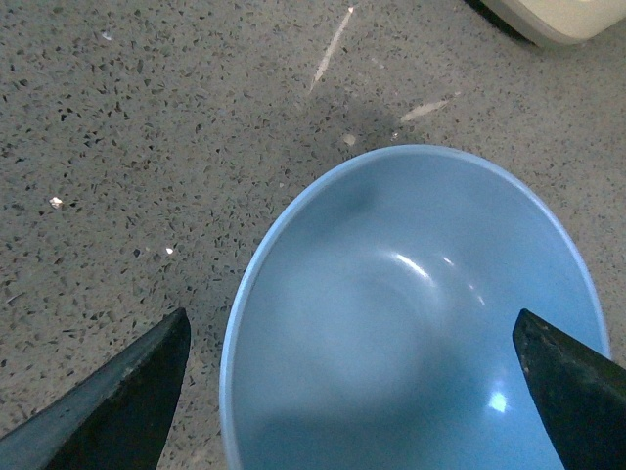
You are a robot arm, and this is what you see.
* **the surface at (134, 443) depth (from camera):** 8 centimeters.
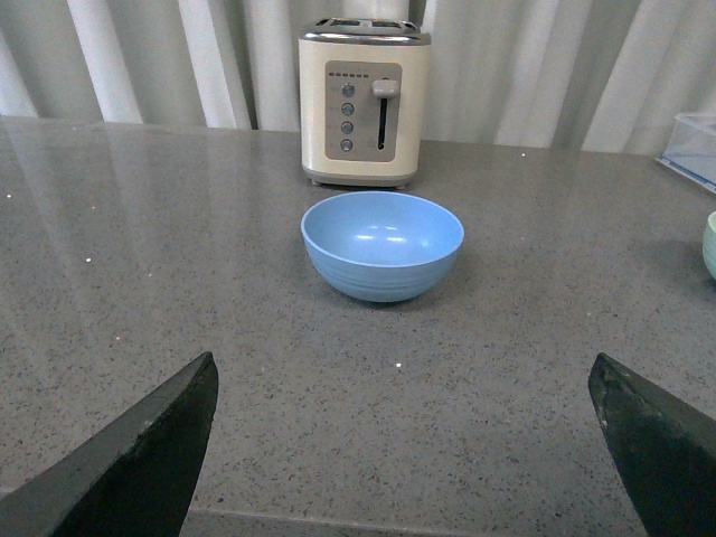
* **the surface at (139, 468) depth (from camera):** 7 centimeters.
